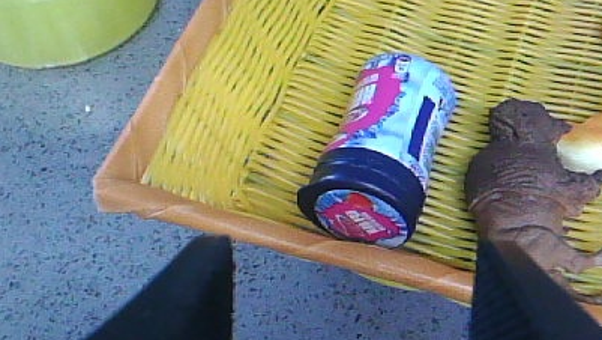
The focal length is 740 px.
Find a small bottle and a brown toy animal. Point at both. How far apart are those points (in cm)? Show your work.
Small bottle: at (364, 196), depth ≈ 28.6 cm
Brown toy animal: at (520, 190), depth ≈ 31.3 cm
Offset in the image plane ≈ 6.6 cm
Depth offset = 31.3 - 28.6 = 2.7 cm
Distance = √(offset in the image plane² + depth offset²) = √(6.6² + 2.7²) = 7.1 cm
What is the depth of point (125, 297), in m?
0.314
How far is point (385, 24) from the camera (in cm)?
40.8
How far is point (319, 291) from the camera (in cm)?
31.8
